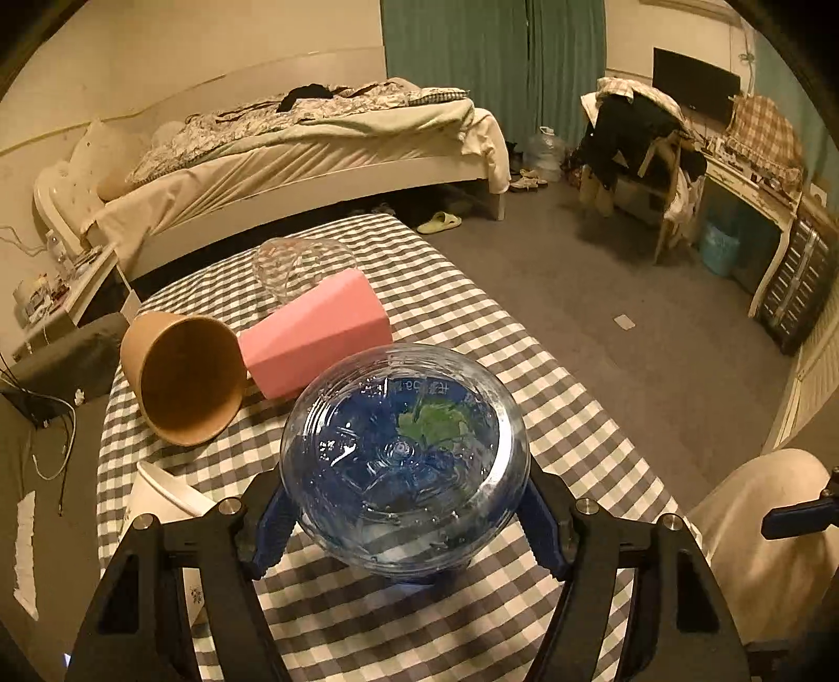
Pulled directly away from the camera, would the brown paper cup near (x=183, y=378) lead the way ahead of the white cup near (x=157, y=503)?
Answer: yes
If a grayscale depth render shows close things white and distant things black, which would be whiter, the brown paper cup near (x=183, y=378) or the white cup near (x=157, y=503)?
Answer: the white cup
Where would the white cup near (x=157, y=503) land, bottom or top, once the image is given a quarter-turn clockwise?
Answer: top
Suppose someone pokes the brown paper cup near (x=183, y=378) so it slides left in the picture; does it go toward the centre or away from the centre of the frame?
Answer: away from the centre
